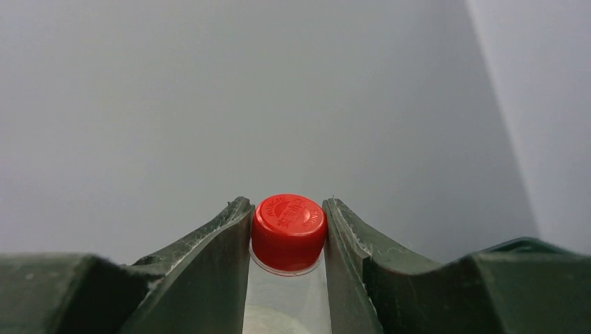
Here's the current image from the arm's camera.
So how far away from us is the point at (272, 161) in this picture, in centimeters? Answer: 55.3 centimeters
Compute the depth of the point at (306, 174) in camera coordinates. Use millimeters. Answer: 576 millimeters
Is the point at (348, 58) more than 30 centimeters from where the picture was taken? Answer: yes
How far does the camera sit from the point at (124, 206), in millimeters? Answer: 480 millimeters
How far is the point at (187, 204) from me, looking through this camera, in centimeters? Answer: 50.6 centimeters
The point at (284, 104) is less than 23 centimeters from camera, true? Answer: no
